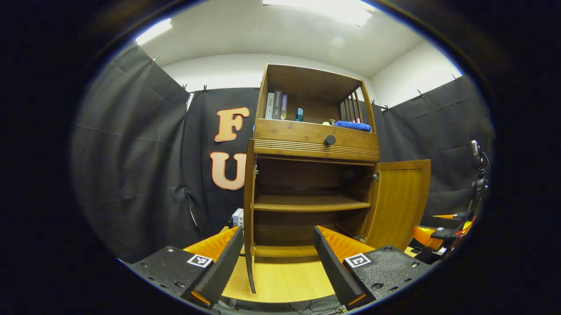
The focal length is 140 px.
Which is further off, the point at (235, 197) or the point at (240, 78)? The point at (240, 78).
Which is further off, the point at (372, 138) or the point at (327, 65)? The point at (327, 65).
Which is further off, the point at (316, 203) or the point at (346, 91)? The point at (346, 91).
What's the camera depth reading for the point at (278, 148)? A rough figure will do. Around 20 inches.
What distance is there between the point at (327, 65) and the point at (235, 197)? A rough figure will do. Around 95 inches.
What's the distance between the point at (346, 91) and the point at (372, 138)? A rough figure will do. Around 19 inches.
